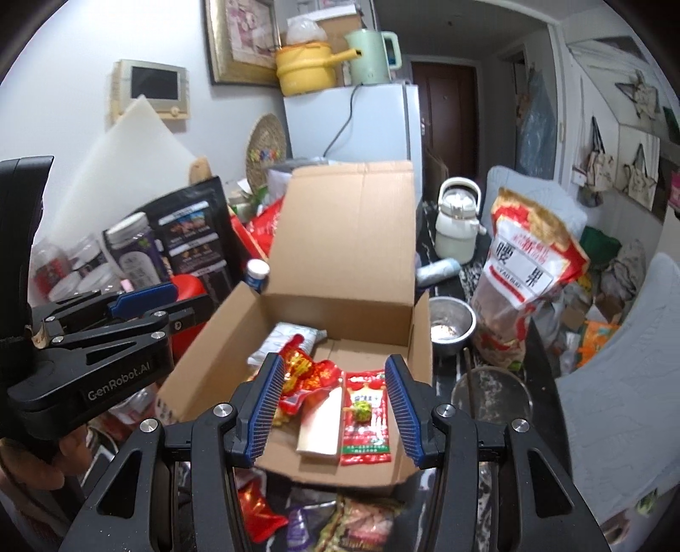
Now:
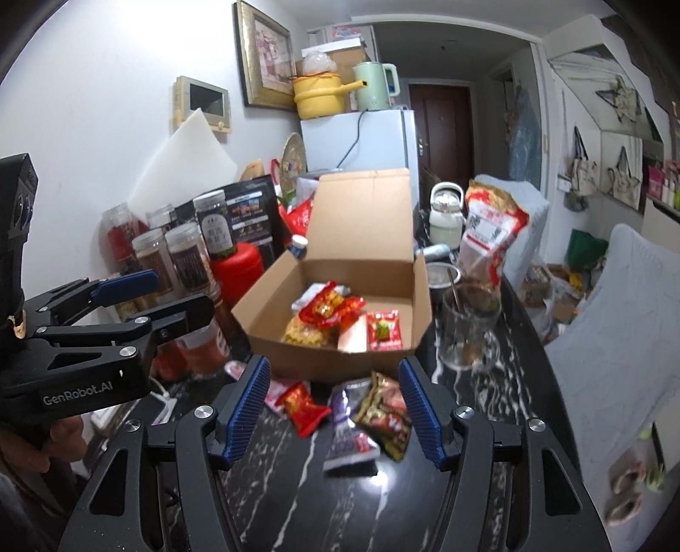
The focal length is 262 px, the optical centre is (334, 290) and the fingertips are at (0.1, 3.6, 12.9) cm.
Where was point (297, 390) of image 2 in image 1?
[248, 492]
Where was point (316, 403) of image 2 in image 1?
[271, 507]
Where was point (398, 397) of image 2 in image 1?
[368, 527]
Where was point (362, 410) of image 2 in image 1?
[321, 542]
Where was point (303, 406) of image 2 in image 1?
[253, 516]
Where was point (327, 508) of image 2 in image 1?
out of view
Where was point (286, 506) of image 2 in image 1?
out of view
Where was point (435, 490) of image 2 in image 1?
out of view
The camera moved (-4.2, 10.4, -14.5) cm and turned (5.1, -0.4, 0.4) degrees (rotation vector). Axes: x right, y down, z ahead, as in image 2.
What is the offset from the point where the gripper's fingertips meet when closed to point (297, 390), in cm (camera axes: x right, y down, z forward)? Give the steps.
Match in image 1: (248, 492)
Lens distortion: too large to triangulate
Depth by eye ~ 33.4 cm
Right of the camera ~ -5.0 cm
Down from the camera ~ 13.5 cm
Offset = (right, down, depth) - fingertips = (-5.0, 13.5, 33.4) - (0.1, 3.6, 12.9) = (-5.1, 9.9, 20.5) cm
If I closed now, would that point be between the fingertips? no
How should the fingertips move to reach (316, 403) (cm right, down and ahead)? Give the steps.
Match in image 1: (271, 507)
Lens distortion: too large to triangulate
Depth by eye ~ 34.6 cm
Right of the camera ~ -2.6 cm
Down from the camera ~ 16.0 cm
Offset = (right, down, depth) - fingertips = (-2.6, 16.0, 34.6) - (0.1, 3.6, 12.9) = (-2.7, 12.4, 21.7) cm
If I closed now, would that point be between the fingertips? no
